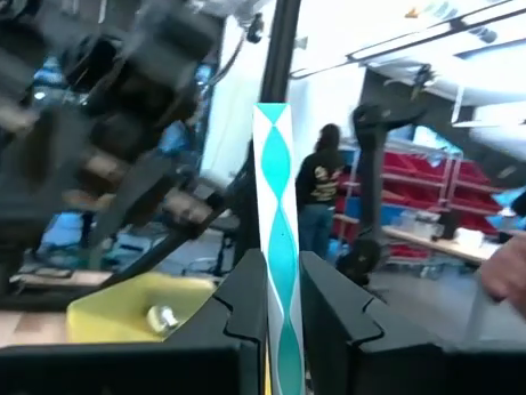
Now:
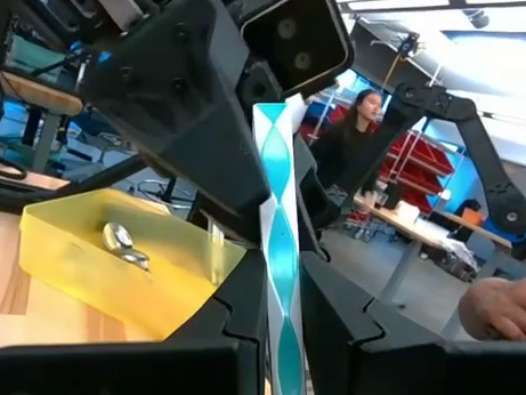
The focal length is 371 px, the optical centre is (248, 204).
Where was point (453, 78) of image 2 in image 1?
[481, 95]
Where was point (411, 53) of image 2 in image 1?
[427, 82]
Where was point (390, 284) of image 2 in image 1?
[473, 319]
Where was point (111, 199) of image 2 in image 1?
[152, 282]
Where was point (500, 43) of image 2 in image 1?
[516, 51]
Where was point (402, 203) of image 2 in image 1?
[461, 230]
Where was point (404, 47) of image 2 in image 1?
[419, 79]
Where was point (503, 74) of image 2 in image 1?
out of view
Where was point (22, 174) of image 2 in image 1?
[69, 275]
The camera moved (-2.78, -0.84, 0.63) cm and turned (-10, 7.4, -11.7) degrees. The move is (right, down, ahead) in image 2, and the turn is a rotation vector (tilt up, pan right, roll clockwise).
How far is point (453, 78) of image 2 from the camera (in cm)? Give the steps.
Match in image 1: (481, 95)
Lens distortion: small
Corrected for the turn = (481, 95) rotated by (10, -7.4, 11.7) degrees = (452, 77)
Shift in x = 452 − 453 = -1 px, too small to triangulate
Depth by eye ≈ 476.9 cm
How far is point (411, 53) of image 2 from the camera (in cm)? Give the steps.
Match in image 1: (427, 82)
Lens distortion: small
Corrected for the turn = (427, 82) rotated by (10, -7.4, 11.7) degrees = (408, 51)
Shift in x = 408 − 411 = -3 px, too small to triangulate
Depth by eye ≈ 480.0 cm
